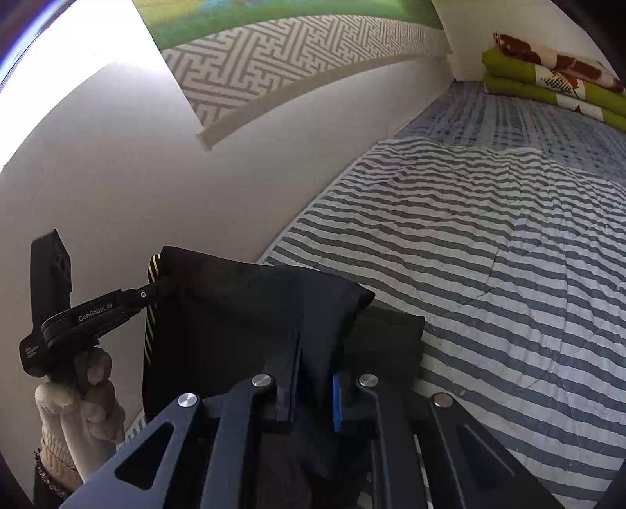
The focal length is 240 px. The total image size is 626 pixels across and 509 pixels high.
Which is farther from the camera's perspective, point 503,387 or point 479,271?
point 479,271

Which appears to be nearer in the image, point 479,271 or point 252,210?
point 479,271

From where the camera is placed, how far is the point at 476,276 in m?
0.20

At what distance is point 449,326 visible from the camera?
0.18m

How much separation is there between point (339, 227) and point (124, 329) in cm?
34.9

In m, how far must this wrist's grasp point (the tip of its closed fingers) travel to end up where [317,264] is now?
0.19

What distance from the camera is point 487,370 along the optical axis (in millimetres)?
144

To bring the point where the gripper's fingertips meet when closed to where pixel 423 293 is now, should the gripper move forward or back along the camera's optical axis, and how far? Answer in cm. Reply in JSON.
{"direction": "forward", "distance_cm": 9.0}

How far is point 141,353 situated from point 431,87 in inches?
45.45

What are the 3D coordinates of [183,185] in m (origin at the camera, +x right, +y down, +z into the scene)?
(-0.164, -0.109, 0.260)

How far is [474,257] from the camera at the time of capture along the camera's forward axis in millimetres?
216

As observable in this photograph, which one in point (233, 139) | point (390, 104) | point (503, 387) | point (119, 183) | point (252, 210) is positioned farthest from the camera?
point (390, 104)

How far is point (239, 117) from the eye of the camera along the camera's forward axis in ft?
0.82

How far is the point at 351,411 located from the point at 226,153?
32.2cm

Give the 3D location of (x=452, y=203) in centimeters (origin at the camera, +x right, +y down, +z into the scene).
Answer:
(19.0, -9.3, 28.2)

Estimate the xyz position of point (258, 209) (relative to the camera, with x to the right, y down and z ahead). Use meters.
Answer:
(-0.083, -0.094, 0.354)

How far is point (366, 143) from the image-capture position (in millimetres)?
481

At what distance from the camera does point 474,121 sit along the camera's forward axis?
0.45 metres

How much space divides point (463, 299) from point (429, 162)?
29.4 cm

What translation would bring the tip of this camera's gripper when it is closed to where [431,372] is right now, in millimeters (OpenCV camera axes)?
(95, 46, 38)

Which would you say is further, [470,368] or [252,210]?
[252,210]

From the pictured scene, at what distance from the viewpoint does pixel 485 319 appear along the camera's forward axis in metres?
0.17

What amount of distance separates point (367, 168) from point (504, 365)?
41.0 centimetres

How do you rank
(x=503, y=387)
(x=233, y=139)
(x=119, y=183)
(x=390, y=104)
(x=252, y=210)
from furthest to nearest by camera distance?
(x=390, y=104), (x=252, y=210), (x=233, y=139), (x=119, y=183), (x=503, y=387)

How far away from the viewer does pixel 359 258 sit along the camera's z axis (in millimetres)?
288

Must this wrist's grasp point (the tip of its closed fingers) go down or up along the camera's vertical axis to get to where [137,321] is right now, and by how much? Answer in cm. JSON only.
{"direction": "down", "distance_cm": 3.4}

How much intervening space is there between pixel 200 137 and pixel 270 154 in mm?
120
